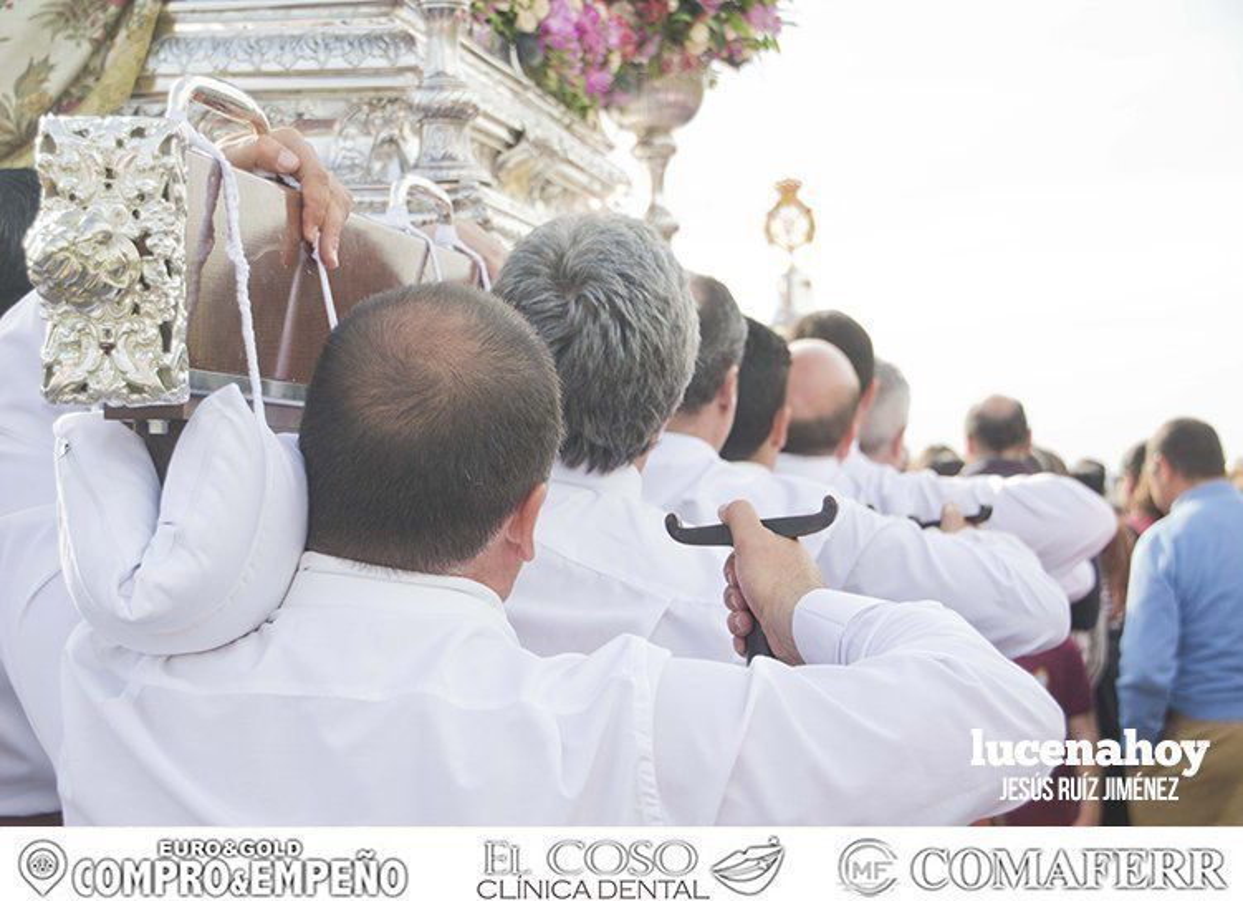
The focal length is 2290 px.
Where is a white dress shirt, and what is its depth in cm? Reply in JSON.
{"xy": [532, 719], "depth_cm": 151.8}
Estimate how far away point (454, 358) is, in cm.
155.4
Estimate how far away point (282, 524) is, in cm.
152.6
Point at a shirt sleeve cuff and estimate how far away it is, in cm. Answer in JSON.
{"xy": [826, 623], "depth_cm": 166.0}
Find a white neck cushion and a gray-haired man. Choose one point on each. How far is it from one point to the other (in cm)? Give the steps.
White neck cushion: pixel (181, 525), depth: about 147.5 cm
Gray-haired man: pixel (616, 434), depth: about 197.4 cm
Offset across the image: about 28.6 cm
Depth offset = 197.4 - 147.5 = 49.9 cm
Straight-line distance = sqrt(offset across the image^2 + depth offset^2) = sqrt(28.6^2 + 49.9^2) = 57.5 cm
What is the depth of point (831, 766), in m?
1.534
